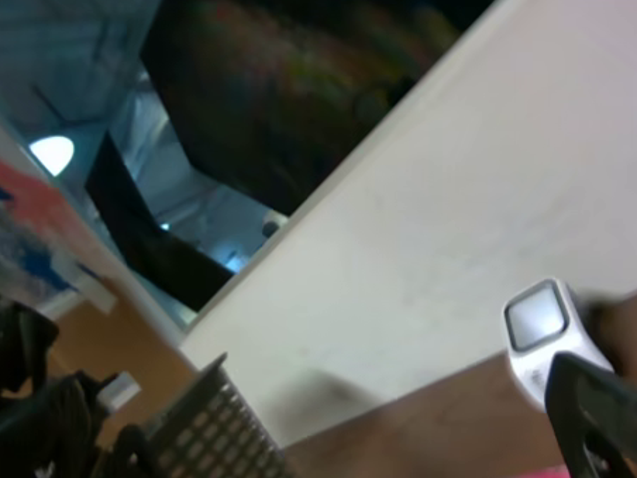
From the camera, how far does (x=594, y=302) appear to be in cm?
60.3

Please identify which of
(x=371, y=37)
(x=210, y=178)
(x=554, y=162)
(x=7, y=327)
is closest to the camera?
(x=7, y=327)

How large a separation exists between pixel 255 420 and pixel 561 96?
24.37 inches

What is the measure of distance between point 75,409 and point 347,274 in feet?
2.29

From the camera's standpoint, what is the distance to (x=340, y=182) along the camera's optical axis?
27.97 inches

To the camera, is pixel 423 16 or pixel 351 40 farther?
pixel 351 40

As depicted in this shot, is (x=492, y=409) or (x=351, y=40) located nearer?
(x=492, y=409)

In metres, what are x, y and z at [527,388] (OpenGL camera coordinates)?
(0.225, -0.161, -0.500)

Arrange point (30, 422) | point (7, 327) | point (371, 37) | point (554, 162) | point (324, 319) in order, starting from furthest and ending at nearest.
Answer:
point (324, 319)
point (371, 37)
point (554, 162)
point (7, 327)
point (30, 422)

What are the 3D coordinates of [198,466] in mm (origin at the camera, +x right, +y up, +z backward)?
(-166, -311, -621)

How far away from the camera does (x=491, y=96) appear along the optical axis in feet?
1.82

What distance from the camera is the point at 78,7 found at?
993 millimetres

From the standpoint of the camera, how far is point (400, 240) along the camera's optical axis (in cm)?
70.0

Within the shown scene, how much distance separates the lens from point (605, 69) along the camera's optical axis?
491 mm

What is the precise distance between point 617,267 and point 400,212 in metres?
0.28

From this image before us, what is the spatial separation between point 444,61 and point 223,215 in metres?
0.63

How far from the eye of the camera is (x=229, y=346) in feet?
3.37

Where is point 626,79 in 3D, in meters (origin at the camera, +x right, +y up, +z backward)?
(0.323, 0.167, -0.486)

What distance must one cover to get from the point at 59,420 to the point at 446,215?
613mm

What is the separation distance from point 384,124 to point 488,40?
16.9 cm

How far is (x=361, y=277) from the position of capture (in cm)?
76.6

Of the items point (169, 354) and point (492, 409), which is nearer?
point (492, 409)

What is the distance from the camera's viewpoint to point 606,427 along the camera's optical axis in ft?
0.25
